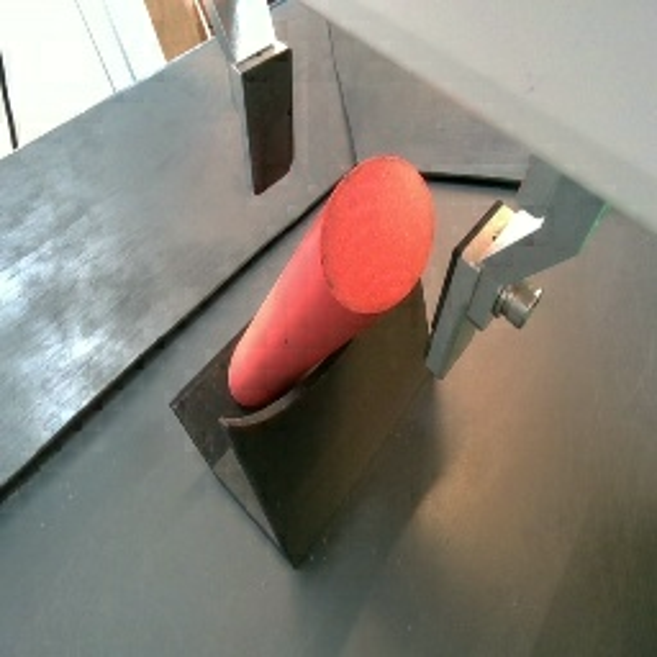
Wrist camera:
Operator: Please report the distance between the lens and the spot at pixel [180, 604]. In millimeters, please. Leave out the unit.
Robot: 199
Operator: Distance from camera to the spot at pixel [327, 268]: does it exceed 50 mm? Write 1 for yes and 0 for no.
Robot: 1
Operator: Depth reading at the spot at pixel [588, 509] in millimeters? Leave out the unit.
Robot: 166
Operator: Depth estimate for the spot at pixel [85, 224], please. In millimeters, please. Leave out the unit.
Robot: 371
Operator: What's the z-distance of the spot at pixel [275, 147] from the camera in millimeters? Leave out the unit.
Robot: 151
